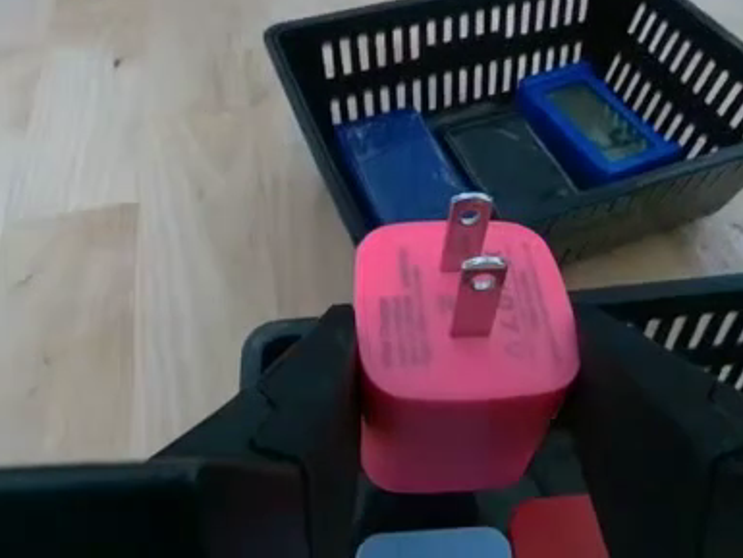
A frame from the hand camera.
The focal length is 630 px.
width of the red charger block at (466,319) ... 1.3 in.
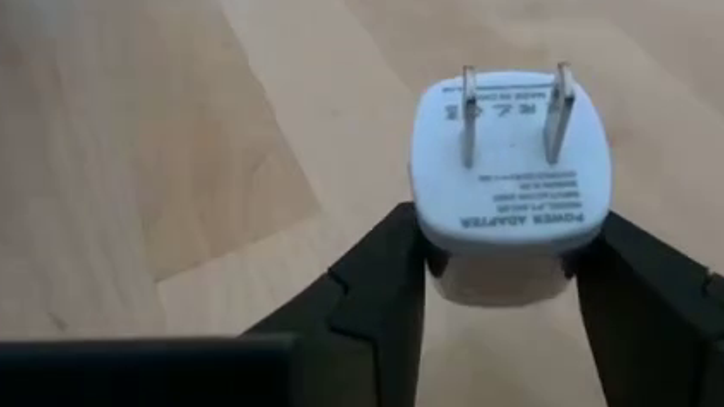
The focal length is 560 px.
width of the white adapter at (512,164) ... 1.2 in.
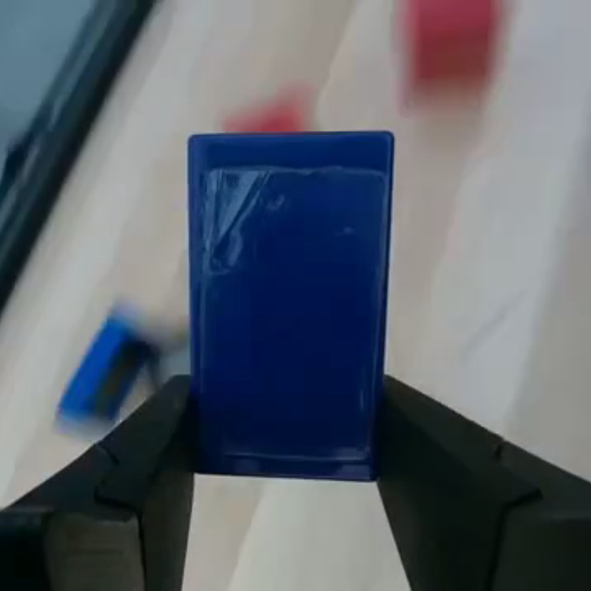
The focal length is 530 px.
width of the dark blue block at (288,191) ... 1.3 in.
